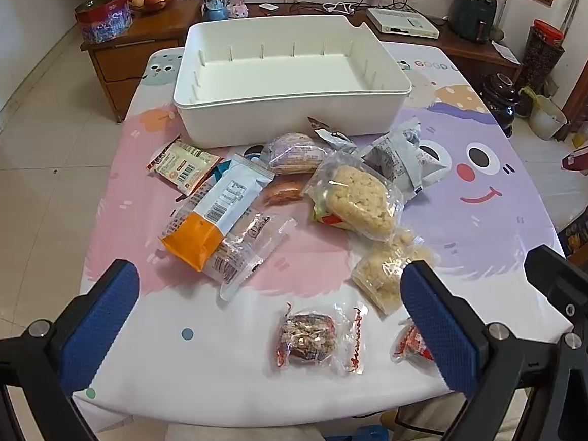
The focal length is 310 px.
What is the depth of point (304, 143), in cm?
36.4
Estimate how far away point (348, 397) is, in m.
0.23
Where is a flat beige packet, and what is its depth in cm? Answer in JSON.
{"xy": [182, 166], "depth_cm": 39.3}
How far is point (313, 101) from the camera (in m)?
0.37
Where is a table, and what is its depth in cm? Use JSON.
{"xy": [217, 389], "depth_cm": 24.1}
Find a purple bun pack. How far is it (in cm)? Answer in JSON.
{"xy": [294, 158], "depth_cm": 35.7}
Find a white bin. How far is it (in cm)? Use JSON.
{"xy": [294, 85], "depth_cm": 51.3}
